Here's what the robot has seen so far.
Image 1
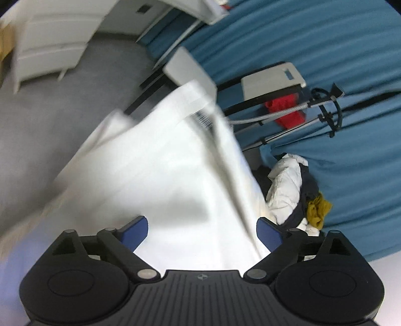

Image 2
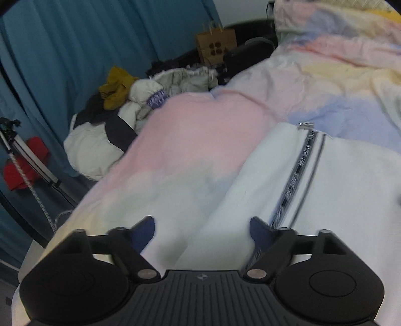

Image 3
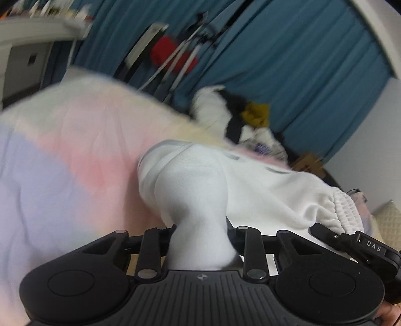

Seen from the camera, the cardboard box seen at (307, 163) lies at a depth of 167.7 centimetres.
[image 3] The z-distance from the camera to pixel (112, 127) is 39.7 centimetres.
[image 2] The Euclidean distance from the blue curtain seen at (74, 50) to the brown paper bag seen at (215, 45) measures 102.8 centimetres.
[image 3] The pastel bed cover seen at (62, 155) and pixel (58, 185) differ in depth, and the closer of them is pixel (58, 185).
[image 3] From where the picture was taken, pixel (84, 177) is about 27.0 centimetres away.
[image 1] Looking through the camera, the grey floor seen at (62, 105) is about 74.8 centimetres away.
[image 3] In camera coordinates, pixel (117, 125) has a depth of 41.3 centimetres.
